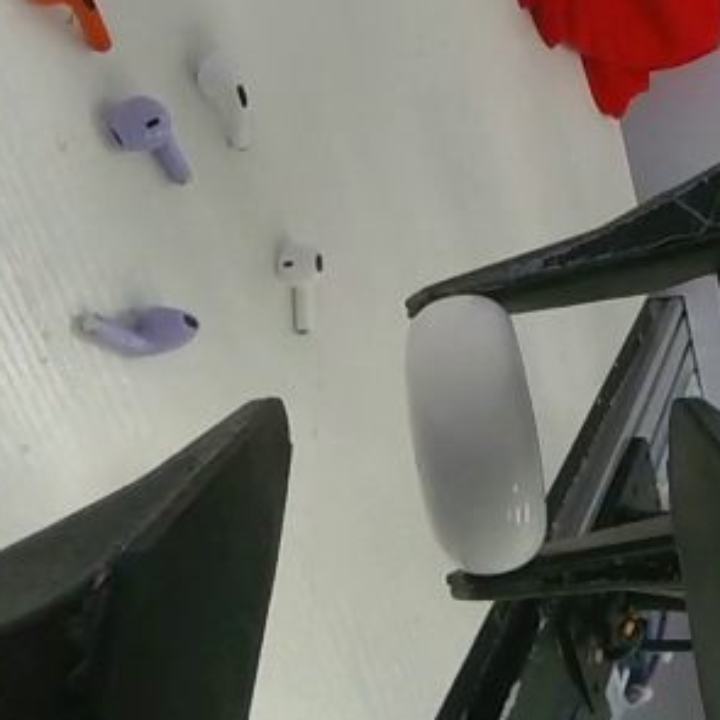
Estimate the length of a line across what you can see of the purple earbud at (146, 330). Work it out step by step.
Actual size ~ 2.8 cm
Endpoints: (92, 337), (199, 325)
Size in the image = sqrt((199 - 92)**2 + (337 - 325)**2) = 108 px
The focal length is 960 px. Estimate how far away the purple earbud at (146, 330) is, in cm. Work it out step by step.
Distance from the camera = focal length * actual size / size in the image = 960 * 2.8 / 108 = 24.9 cm
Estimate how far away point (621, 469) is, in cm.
64.1
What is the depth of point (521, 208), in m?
0.544
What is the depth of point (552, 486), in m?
0.552
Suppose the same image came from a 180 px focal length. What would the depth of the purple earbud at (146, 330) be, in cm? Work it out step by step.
Distance from the camera = focal length * actual size / size in the image = 180 * 2.8 / 108 = 4.7 cm
